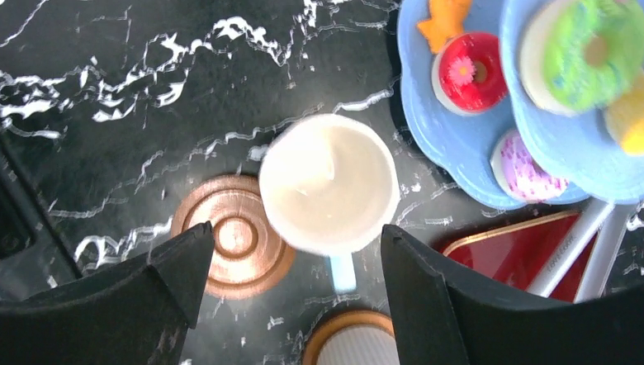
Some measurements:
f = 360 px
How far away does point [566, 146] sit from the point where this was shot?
approximately 22.9 cm

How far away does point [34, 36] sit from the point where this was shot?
approximately 27.8 cm

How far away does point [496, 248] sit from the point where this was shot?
approximately 35.4 cm

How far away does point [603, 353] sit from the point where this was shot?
approximately 4.1 cm

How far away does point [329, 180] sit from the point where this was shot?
approximately 31.0 cm

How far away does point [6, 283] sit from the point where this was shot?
approximately 29.9 cm

